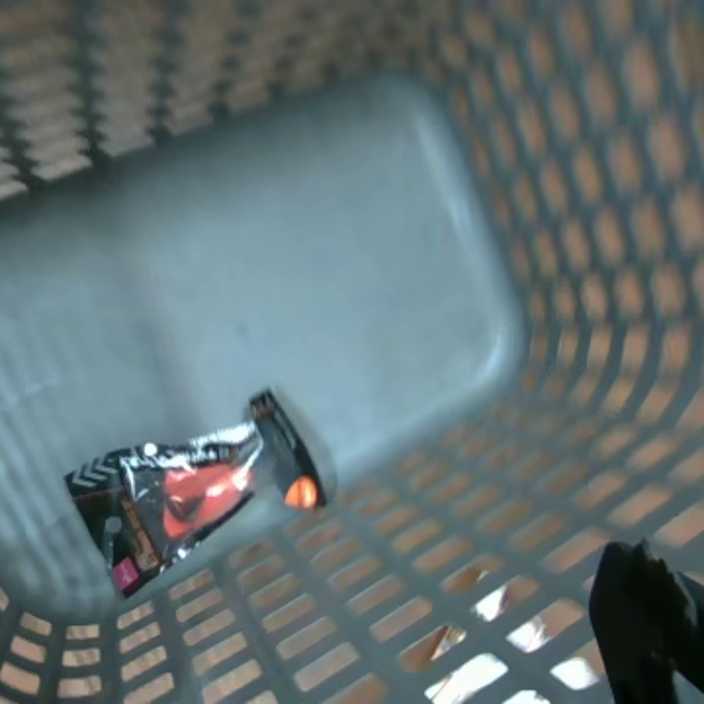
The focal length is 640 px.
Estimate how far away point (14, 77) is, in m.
0.23
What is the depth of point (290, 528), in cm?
35.6
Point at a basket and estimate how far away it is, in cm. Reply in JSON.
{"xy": [521, 214], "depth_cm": 38.5}
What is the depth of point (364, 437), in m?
0.40
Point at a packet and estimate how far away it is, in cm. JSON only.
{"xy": [155, 491], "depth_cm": 34.7}
